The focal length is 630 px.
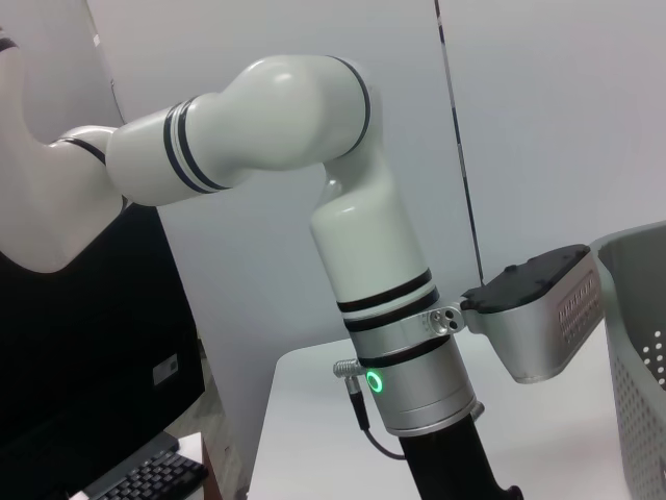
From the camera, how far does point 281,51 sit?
75.4cm

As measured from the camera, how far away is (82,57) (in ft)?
7.593

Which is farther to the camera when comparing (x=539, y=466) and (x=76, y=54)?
(x=76, y=54)

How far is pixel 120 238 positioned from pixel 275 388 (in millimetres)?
304

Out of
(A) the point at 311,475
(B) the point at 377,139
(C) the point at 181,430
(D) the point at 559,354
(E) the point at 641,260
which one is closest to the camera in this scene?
(D) the point at 559,354

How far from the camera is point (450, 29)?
73.4cm

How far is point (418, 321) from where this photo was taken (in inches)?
14.28

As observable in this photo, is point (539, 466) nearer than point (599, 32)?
Yes

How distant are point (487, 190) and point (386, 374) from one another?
1.605 ft

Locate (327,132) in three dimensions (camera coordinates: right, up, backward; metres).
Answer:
(-0.007, 0.068, -0.352)

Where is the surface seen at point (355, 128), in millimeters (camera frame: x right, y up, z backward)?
(10, 73, -367)

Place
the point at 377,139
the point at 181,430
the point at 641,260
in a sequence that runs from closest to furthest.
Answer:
the point at 377,139, the point at 641,260, the point at 181,430

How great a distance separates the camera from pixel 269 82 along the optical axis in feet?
1.122

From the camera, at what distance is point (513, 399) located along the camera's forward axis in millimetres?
631

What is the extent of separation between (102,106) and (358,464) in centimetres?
211.9

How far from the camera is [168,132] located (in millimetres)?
393

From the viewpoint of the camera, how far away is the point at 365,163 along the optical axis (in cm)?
38.0

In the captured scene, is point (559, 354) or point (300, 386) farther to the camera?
point (300, 386)

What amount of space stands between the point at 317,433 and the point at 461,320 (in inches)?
13.61

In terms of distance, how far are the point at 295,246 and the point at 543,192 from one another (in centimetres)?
32.7

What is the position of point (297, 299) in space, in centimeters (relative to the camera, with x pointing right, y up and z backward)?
(-5.7, -6.2, -85.6)

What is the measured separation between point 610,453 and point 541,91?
0.427 meters

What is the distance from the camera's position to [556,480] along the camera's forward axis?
0.512 metres
